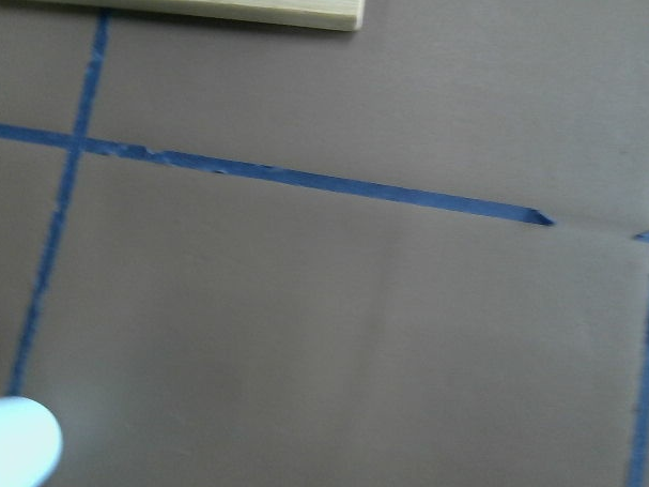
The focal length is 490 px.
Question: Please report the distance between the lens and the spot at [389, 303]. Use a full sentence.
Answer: From the viewpoint of this photo, the spot at [389, 303] is 32.3 cm away.

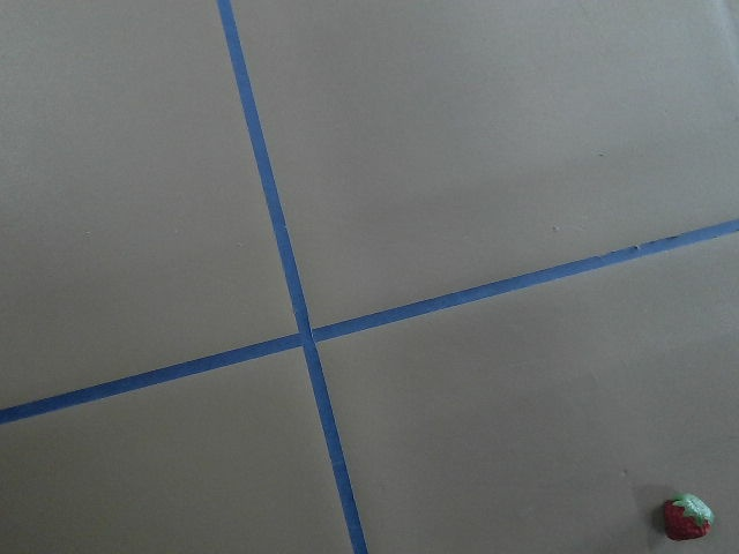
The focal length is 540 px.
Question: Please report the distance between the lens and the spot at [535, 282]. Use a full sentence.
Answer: From the viewpoint of this photo, the spot at [535, 282] is 41.5 cm away.

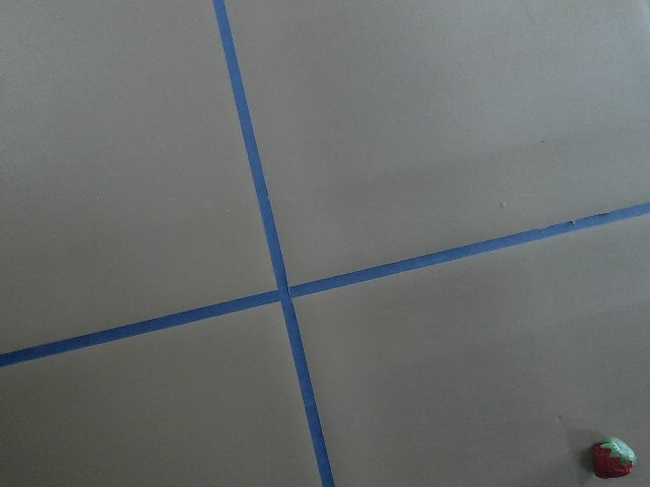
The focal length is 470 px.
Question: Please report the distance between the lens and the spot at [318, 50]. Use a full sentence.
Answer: From the viewpoint of this photo, the spot at [318, 50] is 42.6 cm away.

